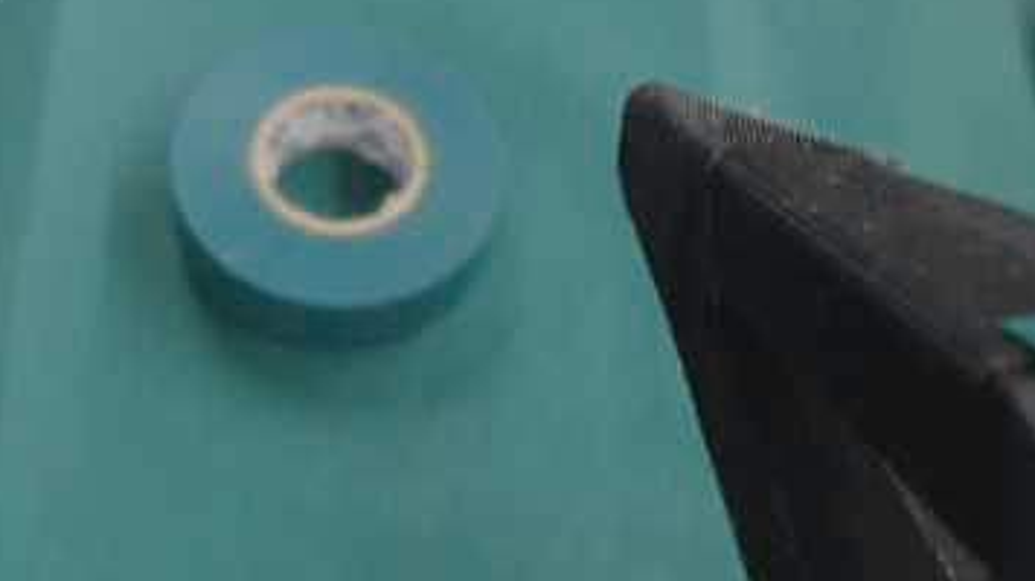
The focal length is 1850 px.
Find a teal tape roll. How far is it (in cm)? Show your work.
Pixel: (335, 161)
Opposite edges: (172, 185), (501, 185)
Size in the image = 501 - 172 = 329 px
Actual size ~ 6.9 cm
Depth = focal length * actual size / size in the image = 1850 * 6.9 / 329 = 38.8 cm
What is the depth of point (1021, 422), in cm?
9.4
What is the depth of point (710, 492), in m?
0.368
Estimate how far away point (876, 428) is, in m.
0.114
